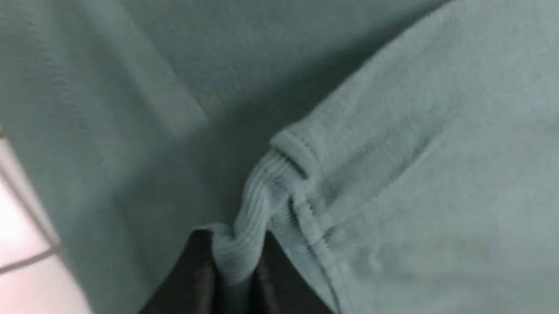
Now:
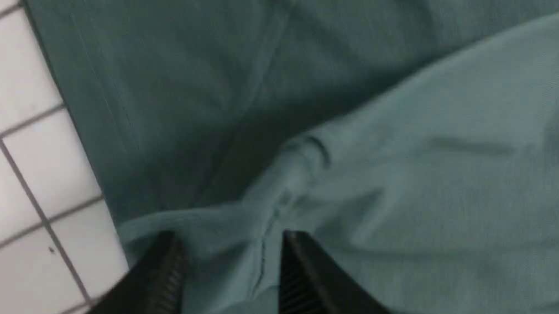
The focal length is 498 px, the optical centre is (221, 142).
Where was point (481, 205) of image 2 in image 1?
out of view
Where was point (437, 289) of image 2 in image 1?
out of view
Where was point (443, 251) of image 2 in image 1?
out of view
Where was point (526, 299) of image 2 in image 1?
out of view
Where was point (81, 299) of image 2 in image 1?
out of view
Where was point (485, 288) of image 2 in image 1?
out of view
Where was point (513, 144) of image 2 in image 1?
out of view
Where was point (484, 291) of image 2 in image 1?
out of view
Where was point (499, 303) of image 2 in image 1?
out of view
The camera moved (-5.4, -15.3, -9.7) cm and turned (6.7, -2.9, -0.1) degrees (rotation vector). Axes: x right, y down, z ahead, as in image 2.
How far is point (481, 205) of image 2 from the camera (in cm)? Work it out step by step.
In image 1: out of view, so can't triangulate
Depth by eye ≈ 19.9 cm
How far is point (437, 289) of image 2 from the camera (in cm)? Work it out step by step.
In image 1: out of view, so can't triangulate
Depth by eye ≈ 20.7 cm
